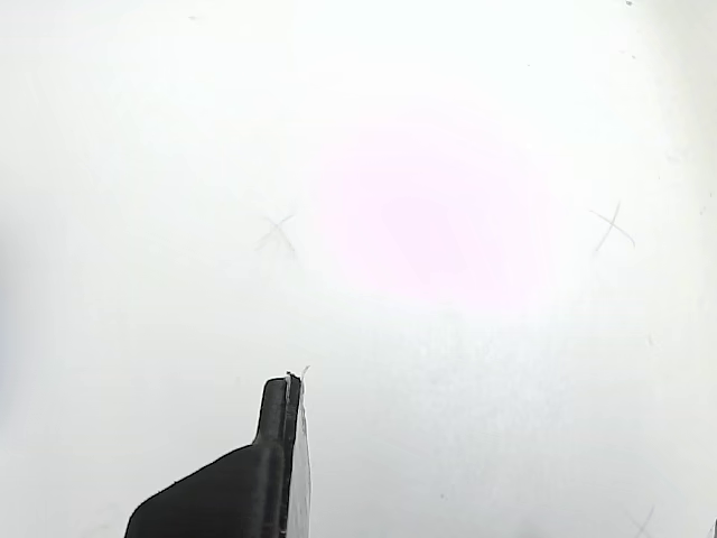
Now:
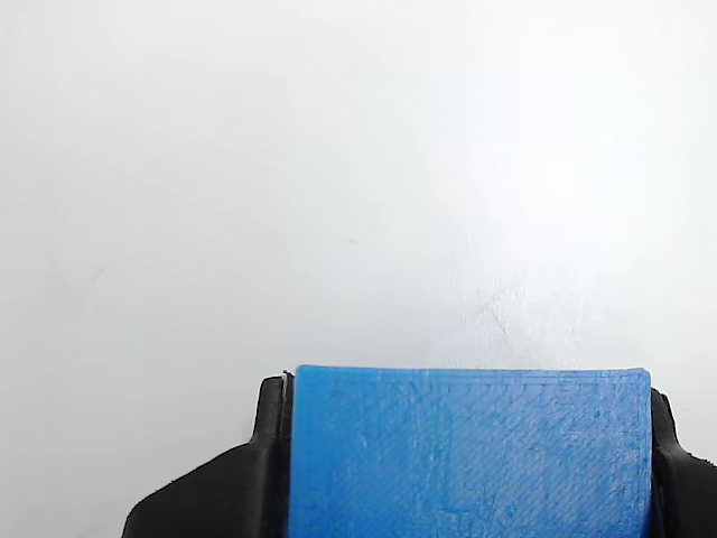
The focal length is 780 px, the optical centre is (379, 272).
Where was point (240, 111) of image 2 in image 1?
out of view
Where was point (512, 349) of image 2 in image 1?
[53, 292]
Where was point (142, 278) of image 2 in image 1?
out of view
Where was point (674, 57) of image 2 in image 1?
[208, 77]
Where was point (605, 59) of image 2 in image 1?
[150, 91]
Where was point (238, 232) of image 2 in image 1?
out of view
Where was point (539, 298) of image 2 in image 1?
[72, 260]
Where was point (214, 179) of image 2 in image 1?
out of view
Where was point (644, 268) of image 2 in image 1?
[145, 234]
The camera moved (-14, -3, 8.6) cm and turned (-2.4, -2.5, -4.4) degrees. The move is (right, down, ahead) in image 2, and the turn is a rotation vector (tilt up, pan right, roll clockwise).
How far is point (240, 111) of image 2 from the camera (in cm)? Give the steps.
Match in image 1: out of view, so can't triangulate
Depth ≈ 19.9 cm
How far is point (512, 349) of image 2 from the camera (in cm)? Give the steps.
Match in image 1: (53, 292)
Lens distortion: too large to triangulate
Depth ≈ 18.0 cm
